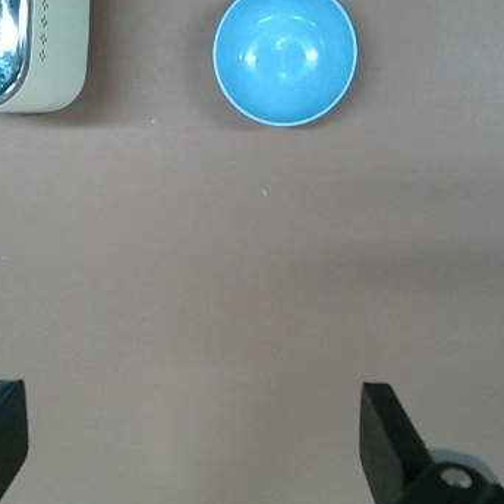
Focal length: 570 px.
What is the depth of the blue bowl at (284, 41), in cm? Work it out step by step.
True span: about 13.5 cm
Edge pixels: (214, 52), (356, 52)
Span in pixels = 356 - 214 = 142 px
Distance from the camera = focal length * true span / span in pixels = 570 * 13.5 / 142 = 54.2 cm
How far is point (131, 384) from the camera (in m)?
0.64
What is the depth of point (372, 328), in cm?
61.9
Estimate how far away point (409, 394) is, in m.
0.63
